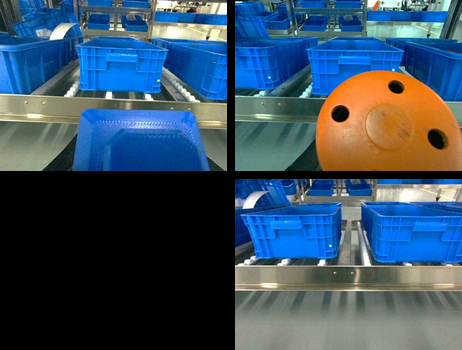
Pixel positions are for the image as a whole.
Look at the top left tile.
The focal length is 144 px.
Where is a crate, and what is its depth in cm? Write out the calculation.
Pixel: (120, 65)
Opposite edges: (79, 62), (162, 66)
Size in pixels = sqrt((162 - 79)^2 + (66 - 62)^2) = 83 px
Physical size: about 28.9 cm
Distance = focal length * physical size / size in pixels = 144 * 28.9 / 83 = 50.1 cm
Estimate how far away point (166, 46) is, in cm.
89.7
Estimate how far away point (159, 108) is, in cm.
46.1
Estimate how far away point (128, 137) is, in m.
0.067
